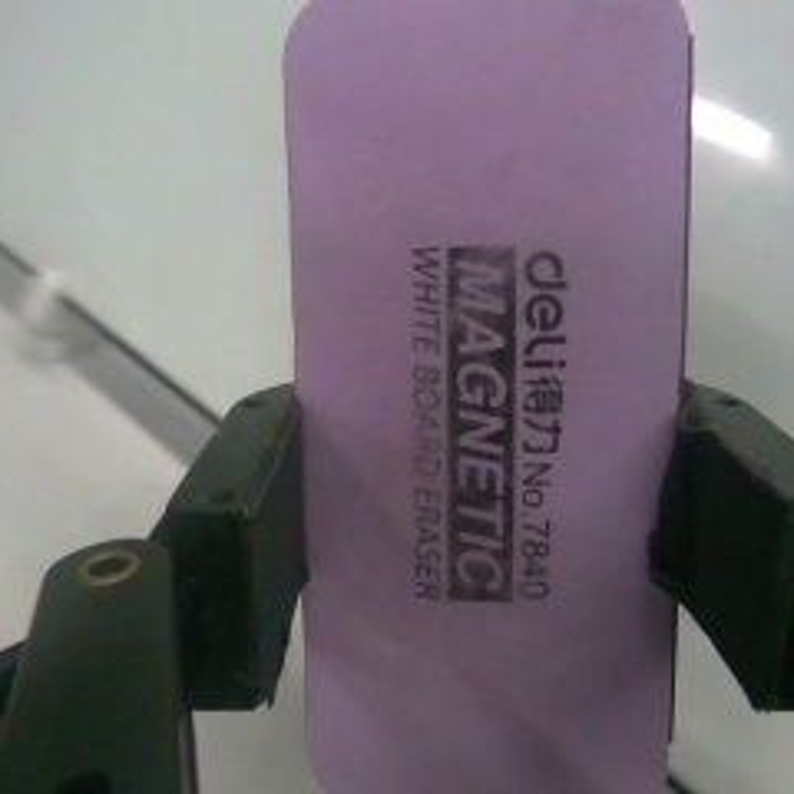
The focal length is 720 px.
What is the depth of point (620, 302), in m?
0.088
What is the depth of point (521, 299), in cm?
8.9
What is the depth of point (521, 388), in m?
0.091
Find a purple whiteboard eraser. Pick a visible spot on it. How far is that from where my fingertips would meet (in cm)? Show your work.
Where the fingertips would meet: at (475, 451), depth ≈ 11.2 cm
Purple whiteboard eraser: at (491, 110), depth ≈ 8.7 cm
Forward = object depth − fingertip depth = 8.7 − 11.2 = -2.5 cm
Right of the fingertips ≈ 0.0 cm
Down from the fingertips ≈ -4.3 cm
Total distance = √(forward² + right² + down²) = √((-2.5)² + 0.0² + (-4.3)²) = 5.0 cm
